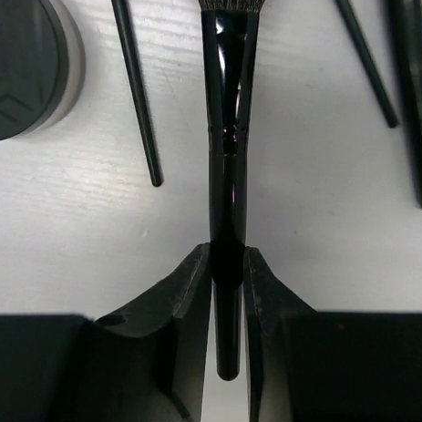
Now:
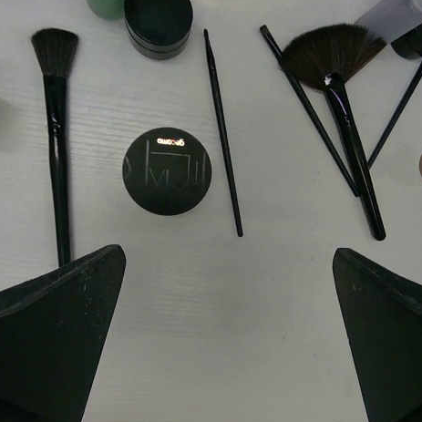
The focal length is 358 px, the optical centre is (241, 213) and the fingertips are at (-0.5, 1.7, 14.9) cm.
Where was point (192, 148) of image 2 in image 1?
out of view
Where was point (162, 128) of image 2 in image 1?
out of view
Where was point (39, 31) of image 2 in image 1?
out of view
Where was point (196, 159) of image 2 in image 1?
[16, 21]
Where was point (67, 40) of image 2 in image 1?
out of view
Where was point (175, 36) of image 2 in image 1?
out of view
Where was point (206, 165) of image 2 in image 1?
[45, 35]
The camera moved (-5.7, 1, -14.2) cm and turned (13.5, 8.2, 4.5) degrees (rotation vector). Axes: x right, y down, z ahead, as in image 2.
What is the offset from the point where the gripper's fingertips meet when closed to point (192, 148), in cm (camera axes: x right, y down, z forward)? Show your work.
Same point in image 1: out of view, so can't triangulate
Depth by eye ≈ 24.9 cm
Right of the camera = (x − centre x) × depth / focal length = (192 − 241) × 24.9 / 358 = -3.4 cm
Down from the camera = (y − centre y) × depth / focal length = (148 − 213) × 24.9 / 358 = -4.5 cm
From the fingertips = (right, down, depth) − fingertips = (-3.4, -4.5, 24.9) − (-0.5, 1.7, 14.9) = (-2.9, -6.2, 10.0) cm
If I closed now, would that point be between the fingertips? no
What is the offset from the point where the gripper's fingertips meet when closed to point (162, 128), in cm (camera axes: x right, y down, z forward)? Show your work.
Same point in image 1: out of view, so can't triangulate
Depth by eye ≈ 24.3 cm
Right of the camera = (x − centre x) × depth / focal length = (162 − 241) × 24.3 / 358 = -5.4 cm
Down from the camera = (y − centre y) × depth / focal length = (128 − 213) × 24.3 / 358 = -5.8 cm
From the fingertips = (right, down, depth) − fingertips = (-5.4, -5.8, 24.3) − (-0.5, 1.7, 14.9) = (-4.9, -7.5, 9.4) cm
If I closed now, would that point be between the fingertips? no
